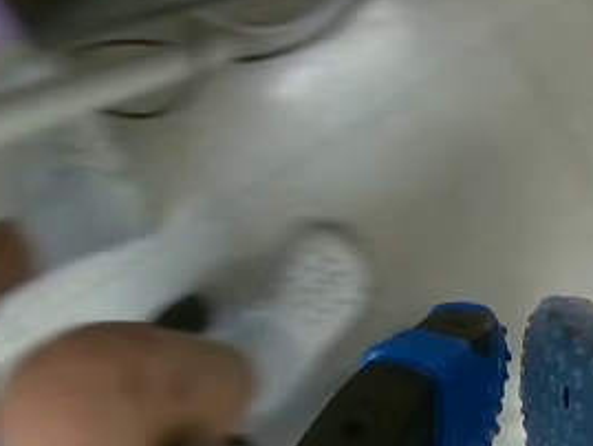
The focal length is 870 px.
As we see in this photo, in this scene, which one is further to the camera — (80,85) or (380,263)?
(380,263)

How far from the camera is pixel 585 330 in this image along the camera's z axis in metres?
0.108

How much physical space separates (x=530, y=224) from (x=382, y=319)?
10.12 inches

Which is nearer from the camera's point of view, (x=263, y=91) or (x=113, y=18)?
(x=113, y=18)

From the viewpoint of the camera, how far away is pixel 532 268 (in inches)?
43.77

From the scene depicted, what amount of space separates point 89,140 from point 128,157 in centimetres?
6.2

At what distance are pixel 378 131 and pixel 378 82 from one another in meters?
0.062

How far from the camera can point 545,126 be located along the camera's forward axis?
3.433 ft

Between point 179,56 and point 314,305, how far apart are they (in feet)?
1.169

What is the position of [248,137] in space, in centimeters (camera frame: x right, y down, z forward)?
(-6.1, -11.2, 120.6)

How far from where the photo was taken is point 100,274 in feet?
4.507

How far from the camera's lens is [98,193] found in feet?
4.331

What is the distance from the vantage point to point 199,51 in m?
1.109

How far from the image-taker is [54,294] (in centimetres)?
142.1

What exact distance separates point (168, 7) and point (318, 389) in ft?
2.322

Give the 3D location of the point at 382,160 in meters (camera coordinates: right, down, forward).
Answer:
(0.115, -0.082, 1.150)

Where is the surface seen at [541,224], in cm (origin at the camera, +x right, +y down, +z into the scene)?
(31.4, 0.0, 108.8)

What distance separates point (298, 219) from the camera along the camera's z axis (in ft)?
4.007

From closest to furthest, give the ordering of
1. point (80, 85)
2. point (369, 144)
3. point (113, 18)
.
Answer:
point (113, 18), point (80, 85), point (369, 144)

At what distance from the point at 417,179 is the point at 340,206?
0.117m

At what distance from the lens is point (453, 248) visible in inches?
45.20

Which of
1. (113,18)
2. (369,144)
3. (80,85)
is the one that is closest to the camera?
(113,18)
